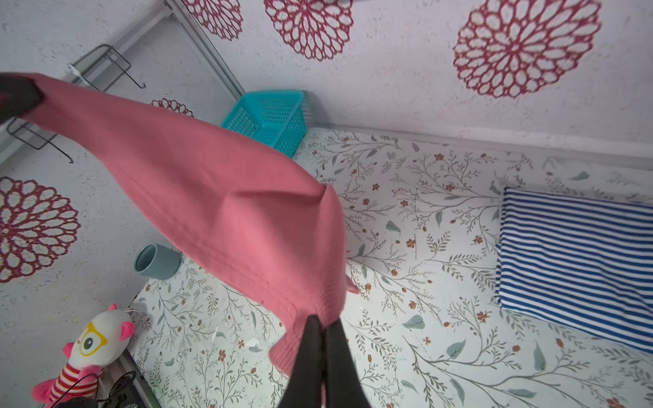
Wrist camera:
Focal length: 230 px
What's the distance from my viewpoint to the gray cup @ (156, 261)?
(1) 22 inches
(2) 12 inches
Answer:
(1) 22 inches
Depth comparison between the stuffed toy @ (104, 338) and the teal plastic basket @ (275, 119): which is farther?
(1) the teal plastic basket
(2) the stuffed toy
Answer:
(1) the teal plastic basket
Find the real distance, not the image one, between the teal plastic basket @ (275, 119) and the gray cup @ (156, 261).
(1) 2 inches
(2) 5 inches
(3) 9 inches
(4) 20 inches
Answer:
(4) 20 inches
